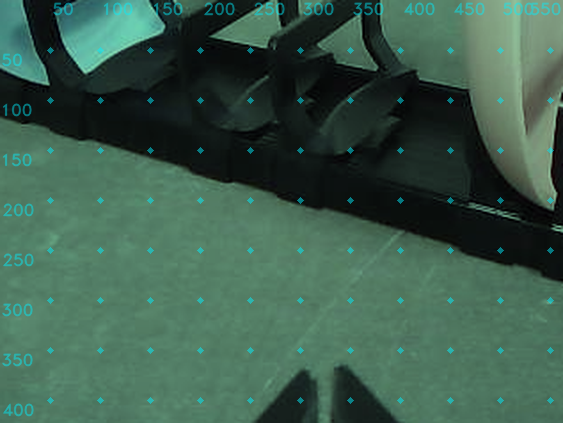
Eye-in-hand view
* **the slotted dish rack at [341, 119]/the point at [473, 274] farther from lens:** the slotted dish rack at [341, 119]
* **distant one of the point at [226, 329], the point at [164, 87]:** the point at [164, 87]
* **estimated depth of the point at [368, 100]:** 16.4 in
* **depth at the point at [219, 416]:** 10.8 in
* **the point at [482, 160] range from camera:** 12.8 in
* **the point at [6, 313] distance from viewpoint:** 12.8 in
